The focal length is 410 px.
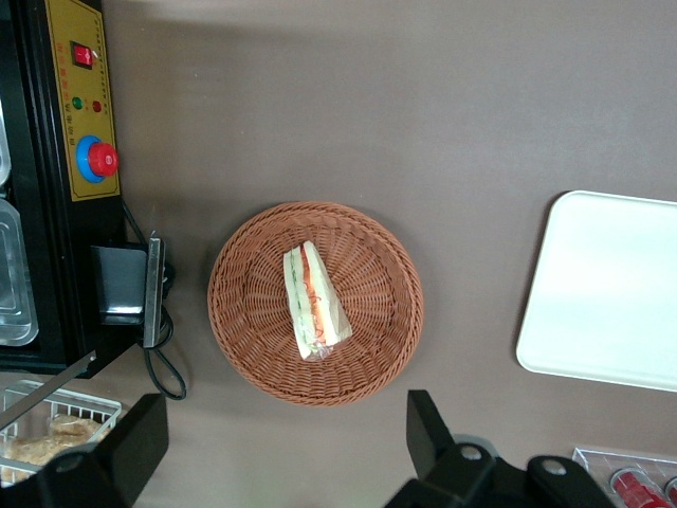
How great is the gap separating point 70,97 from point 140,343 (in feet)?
1.117

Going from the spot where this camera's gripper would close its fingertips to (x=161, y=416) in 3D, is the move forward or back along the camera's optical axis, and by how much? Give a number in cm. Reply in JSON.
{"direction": "back", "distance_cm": 2.3}

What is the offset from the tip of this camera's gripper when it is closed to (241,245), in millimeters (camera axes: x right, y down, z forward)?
(-121, -72, 384)

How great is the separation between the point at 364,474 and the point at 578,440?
0.339 m

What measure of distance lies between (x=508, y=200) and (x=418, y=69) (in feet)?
0.683

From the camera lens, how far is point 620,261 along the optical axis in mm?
556

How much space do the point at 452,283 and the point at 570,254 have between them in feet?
0.534

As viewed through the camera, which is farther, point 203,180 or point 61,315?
point 203,180

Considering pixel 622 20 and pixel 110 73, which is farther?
pixel 110 73

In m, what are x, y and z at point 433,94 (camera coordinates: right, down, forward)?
(0.118, -0.212, 0.525)

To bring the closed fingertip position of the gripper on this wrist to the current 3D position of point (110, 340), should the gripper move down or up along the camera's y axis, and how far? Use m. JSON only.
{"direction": "down", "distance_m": 0.059}

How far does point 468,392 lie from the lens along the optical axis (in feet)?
2.049

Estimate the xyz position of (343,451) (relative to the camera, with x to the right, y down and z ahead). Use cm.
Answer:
(0.3, 31.3, 66.8)

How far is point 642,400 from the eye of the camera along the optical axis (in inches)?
23.77

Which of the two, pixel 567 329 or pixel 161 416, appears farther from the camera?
pixel 567 329

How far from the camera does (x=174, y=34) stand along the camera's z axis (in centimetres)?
53.2

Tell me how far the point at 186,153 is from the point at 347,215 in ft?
0.808

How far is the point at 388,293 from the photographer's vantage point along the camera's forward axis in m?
0.580

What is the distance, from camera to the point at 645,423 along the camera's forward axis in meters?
0.612

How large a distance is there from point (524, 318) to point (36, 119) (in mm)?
651

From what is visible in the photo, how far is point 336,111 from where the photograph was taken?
53.9 cm

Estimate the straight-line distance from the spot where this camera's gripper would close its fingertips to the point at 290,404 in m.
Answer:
0.528

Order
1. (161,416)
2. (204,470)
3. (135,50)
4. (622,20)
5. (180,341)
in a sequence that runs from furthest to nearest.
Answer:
1. (204,470)
2. (180,341)
3. (135,50)
4. (622,20)
5. (161,416)

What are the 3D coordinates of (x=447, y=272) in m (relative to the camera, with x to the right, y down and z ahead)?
(0.151, 0.018, 0.581)

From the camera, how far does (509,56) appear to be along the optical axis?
50.8 cm

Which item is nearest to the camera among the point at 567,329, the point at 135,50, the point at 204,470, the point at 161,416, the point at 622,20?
the point at 161,416

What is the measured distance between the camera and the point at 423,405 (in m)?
0.131
